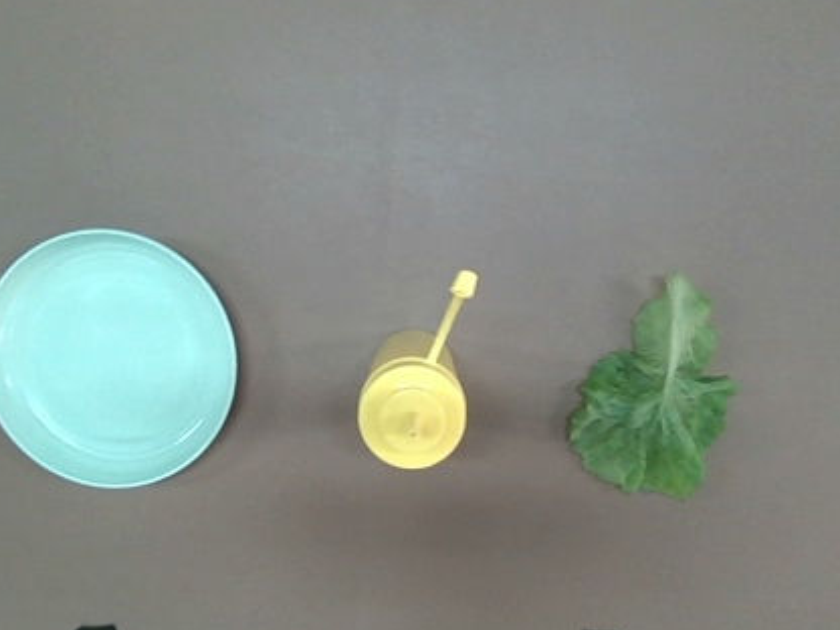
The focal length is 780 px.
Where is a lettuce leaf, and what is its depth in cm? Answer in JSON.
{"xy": [649, 418], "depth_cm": 59.1}
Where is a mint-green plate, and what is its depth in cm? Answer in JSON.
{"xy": [106, 338], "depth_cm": 60.4}
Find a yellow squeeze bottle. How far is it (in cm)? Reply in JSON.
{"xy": [410, 398], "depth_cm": 43.8}
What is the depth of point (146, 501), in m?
0.63
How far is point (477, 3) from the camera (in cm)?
56.5
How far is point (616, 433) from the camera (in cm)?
60.0
